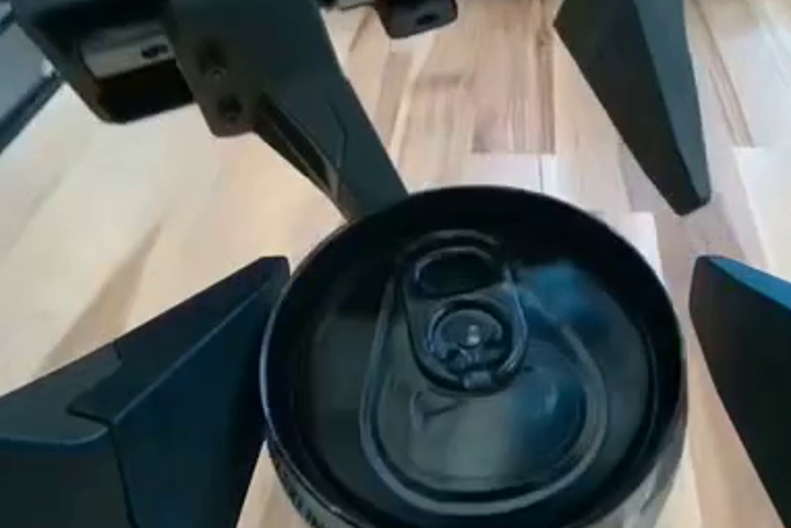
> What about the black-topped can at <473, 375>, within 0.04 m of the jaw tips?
Yes
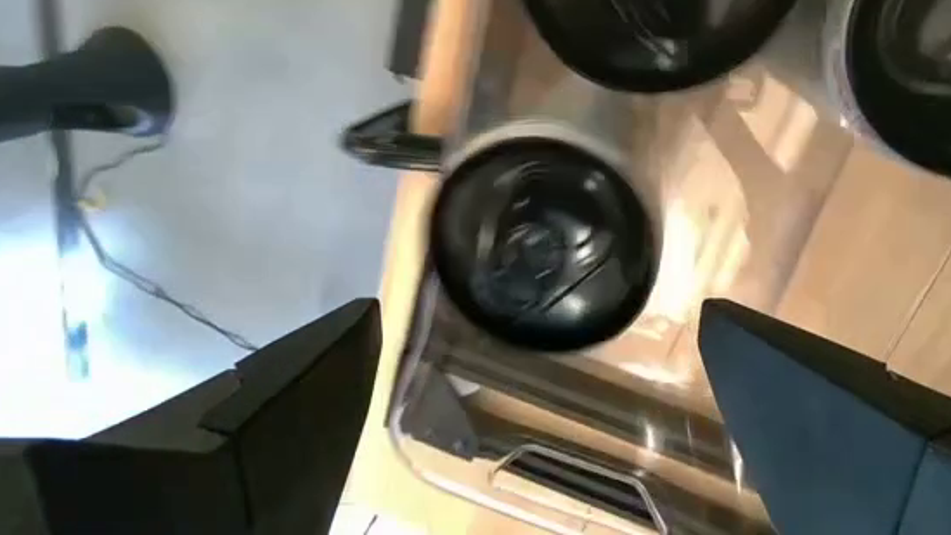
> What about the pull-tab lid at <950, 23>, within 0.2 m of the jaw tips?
Yes
